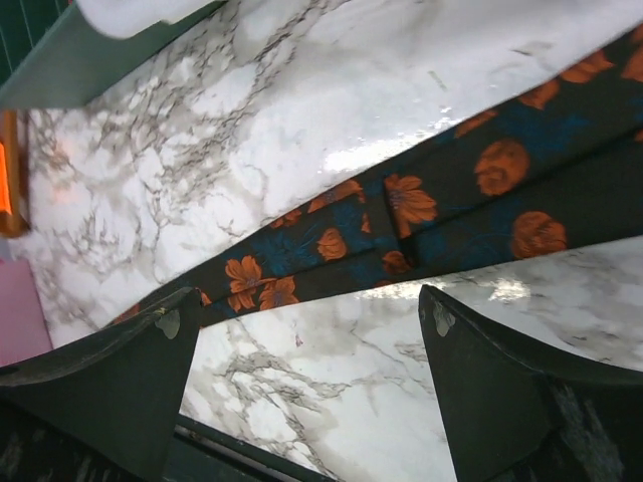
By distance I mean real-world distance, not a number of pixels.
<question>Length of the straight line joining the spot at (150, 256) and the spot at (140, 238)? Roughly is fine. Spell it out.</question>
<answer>twenty-two millimetres</answer>
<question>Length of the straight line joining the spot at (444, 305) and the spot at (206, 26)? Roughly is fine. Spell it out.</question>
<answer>two hundred sixty-three millimetres</answer>
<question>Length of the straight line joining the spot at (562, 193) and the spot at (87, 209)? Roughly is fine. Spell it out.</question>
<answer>four hundred eighty-three millimetres</answer>
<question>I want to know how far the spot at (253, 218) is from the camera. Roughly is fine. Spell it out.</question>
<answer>two hundred eighty-eight millimetres</answer>
